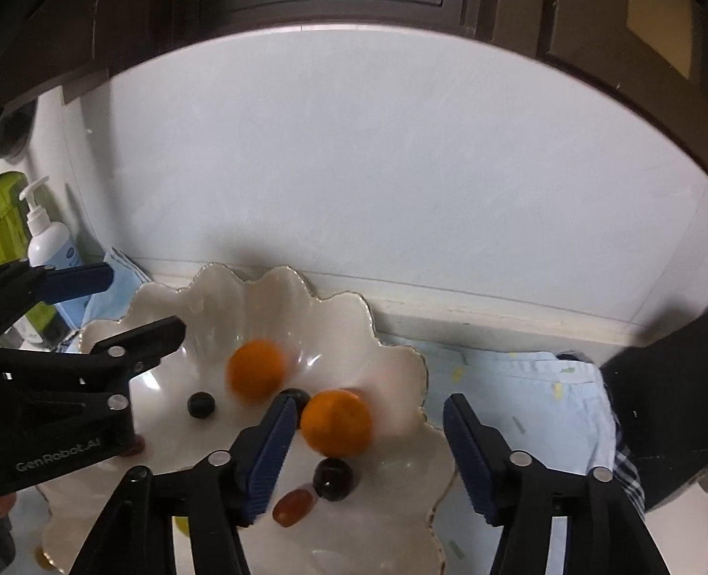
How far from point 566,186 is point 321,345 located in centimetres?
21.0

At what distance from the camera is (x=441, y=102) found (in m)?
0.15

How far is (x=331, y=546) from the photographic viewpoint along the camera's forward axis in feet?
0.42

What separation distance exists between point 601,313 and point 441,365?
17.8 centimetres

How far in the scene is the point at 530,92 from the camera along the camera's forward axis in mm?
130

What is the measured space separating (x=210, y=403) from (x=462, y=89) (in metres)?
0.27

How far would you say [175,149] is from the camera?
0.598ft

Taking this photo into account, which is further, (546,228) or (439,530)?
(546,228)

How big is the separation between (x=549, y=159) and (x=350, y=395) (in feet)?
0.66

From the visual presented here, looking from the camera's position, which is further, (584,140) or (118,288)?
(118,288)

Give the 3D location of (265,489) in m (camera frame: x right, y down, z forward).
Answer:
(-0.027, 0.059, 0.072)

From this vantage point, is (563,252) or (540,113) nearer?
(540,113)

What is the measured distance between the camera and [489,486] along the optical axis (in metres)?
0.06

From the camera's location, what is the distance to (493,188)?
0.581ft

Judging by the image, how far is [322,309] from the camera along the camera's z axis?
0.22 metres

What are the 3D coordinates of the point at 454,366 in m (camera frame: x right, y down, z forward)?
(0.085, 0.066, 0.242)

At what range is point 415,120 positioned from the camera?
0.519 ft

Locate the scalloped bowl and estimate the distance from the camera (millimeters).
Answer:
(405, 372), 175 millimeters
